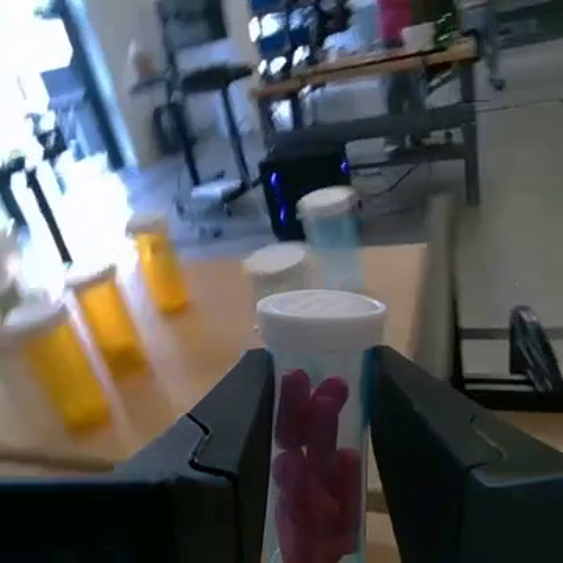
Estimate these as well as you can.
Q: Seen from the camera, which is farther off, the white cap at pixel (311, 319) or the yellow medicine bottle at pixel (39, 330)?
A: Of the white cap at pixel (311, 319) and the yellow medicine bottle at pixel (39, 330), the one farther from the camera is the yellow medicine bottle.
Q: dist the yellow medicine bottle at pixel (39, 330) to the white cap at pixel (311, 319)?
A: Measured in 3D, the distance from the yellow medicine bottle at pixel (39, 330) to the white cap at pixel (311, 319) is 15.2 cm.
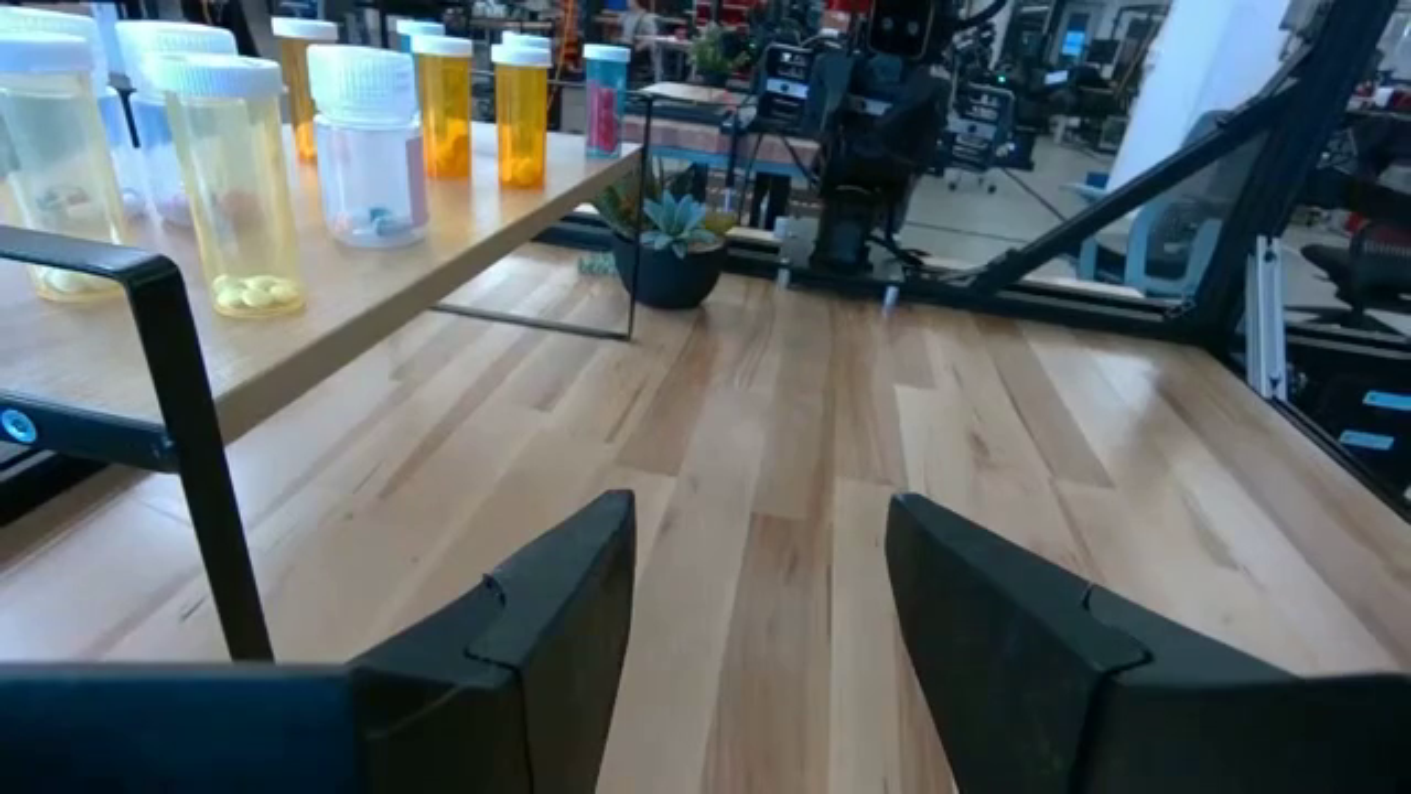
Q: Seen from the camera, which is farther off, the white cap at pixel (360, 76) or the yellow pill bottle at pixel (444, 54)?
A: Of the white cap at pixel (360, 76) and the yellow pill bottle at pixel (444, 54), the one farther from the camera is the yellow pill bottle.
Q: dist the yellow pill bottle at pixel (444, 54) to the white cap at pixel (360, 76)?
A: Measured in 3D, the distance from the yellow pill bottle at pixel (444, 54) to the white cap at pixel (360, 76) is 11.5 cm.
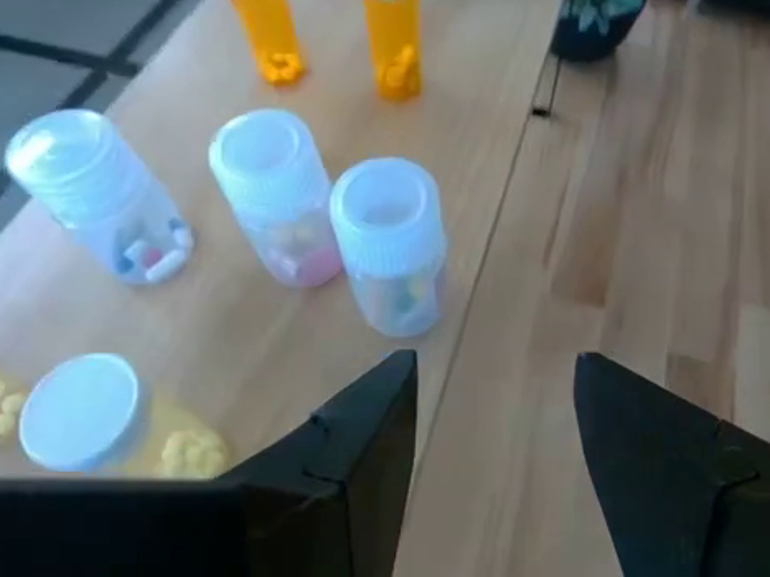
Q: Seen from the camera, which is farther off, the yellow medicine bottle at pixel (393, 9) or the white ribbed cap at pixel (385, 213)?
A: Of the yellow medicine bottle at pixel (393, 9) and the white ribbed cap at pixel (385, 213), the one farther from the camera is the yellow medicine bottle.
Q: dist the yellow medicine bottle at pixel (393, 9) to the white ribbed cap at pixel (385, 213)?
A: Measured in 3D, the distance from the yellow medicine bottle at pixel (393, 9) to the white ribbed cap at pixel (385, 213) is 11.2 cm.
